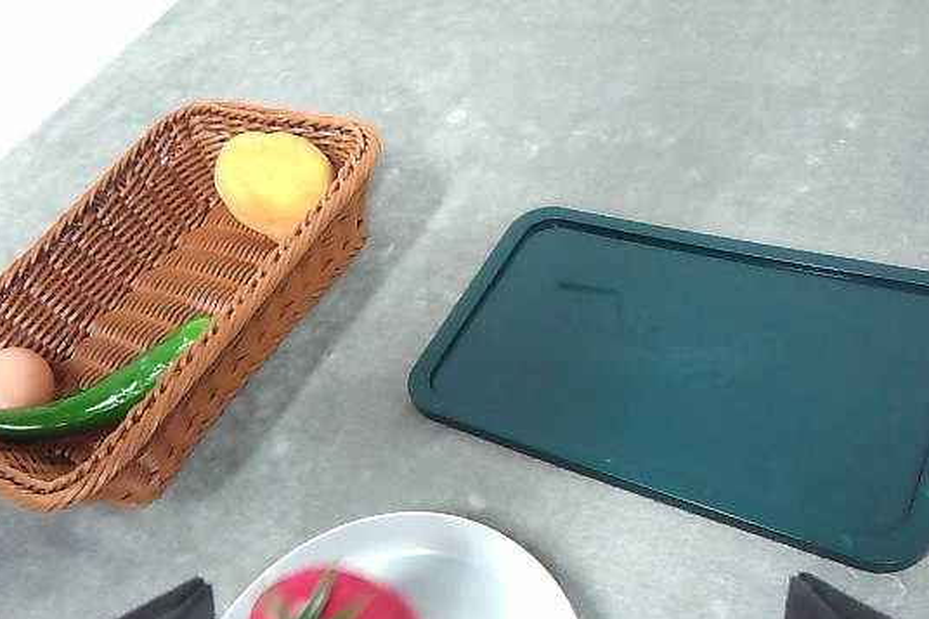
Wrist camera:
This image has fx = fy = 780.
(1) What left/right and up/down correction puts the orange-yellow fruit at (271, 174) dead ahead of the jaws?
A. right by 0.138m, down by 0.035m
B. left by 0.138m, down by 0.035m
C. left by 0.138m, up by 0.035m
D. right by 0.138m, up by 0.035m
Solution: C. left by 0.138m, up by 0.035m
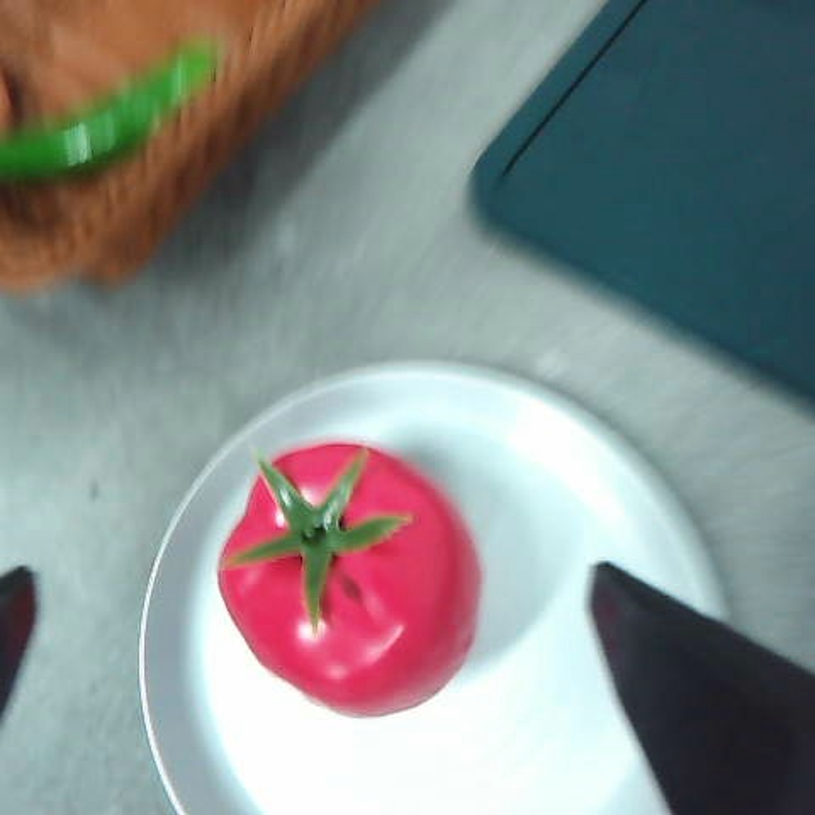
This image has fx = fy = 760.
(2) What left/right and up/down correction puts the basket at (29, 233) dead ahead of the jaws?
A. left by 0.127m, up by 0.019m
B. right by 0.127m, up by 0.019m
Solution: A. left by 0.127m, up by 0.019m
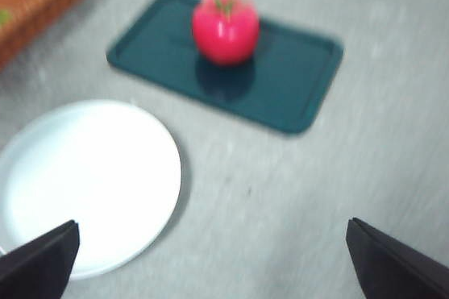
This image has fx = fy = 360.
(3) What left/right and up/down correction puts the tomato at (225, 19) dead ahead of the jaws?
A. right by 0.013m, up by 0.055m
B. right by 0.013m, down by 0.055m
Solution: A. right by 0.013m, up by 0.055m
